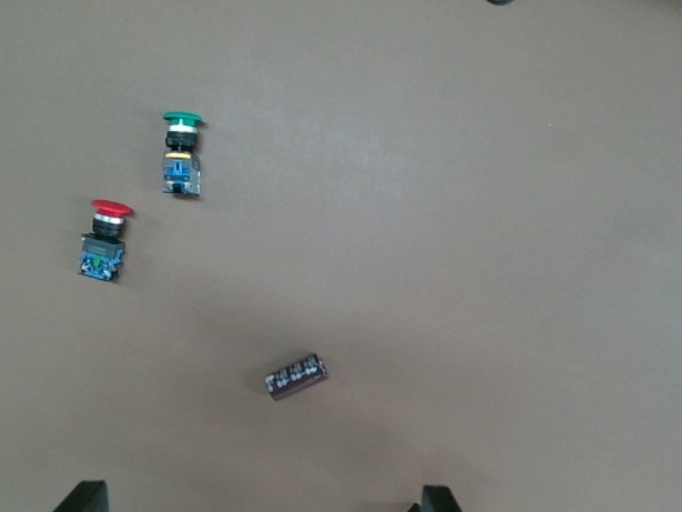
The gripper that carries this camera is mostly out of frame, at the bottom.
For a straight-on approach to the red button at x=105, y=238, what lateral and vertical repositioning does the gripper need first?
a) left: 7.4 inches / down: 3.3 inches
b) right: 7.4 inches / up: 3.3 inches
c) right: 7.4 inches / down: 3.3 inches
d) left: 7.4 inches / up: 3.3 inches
d)

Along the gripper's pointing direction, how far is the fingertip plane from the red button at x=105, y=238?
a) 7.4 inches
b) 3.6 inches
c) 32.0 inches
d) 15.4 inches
d)

